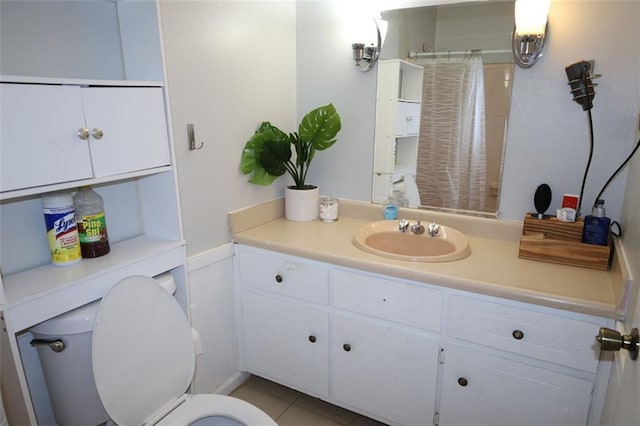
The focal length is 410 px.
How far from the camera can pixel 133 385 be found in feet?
4.11

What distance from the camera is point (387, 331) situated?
5.17 feet

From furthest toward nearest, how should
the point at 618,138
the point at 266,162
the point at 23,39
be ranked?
1. the point at 266,162
2. the point at 618,138
3. the point at 23,39

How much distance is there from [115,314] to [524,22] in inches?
68.4

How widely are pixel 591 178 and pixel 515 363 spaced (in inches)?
30.1

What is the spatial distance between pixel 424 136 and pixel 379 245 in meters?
0.54

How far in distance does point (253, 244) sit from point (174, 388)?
0.64 metres

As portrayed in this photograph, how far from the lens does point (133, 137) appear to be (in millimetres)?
1334

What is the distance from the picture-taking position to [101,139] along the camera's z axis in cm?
124

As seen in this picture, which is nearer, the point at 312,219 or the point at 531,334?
the point at 531,334

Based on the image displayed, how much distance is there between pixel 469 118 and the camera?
1760 mm

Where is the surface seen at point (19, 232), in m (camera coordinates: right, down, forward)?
(-0.93, 0.06, 1.27)

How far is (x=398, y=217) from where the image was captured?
1967 mm

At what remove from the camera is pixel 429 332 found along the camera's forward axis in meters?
1.50

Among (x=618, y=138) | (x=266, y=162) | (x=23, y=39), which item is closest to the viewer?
(x=23, y=39)

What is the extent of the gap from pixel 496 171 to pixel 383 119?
558 millimetres

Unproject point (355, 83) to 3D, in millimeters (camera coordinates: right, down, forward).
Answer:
(171, -623, 1979)

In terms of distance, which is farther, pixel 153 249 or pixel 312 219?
pixel 312 219

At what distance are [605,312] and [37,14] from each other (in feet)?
6.15

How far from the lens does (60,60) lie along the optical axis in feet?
4.24

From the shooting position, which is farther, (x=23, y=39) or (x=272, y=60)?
(x=272, y=60)

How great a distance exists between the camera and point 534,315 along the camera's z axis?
1308 mm

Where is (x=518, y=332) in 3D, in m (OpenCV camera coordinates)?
(0.64, 0.39, 1.33)
